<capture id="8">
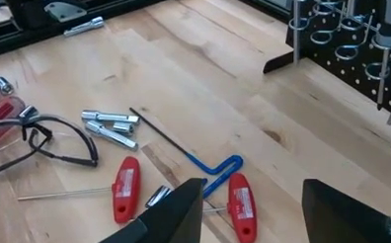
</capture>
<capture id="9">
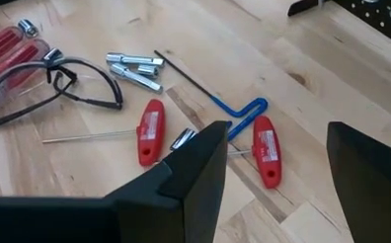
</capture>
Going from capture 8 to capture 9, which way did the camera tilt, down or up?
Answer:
Down.
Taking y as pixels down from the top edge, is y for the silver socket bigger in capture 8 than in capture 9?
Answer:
Yes.
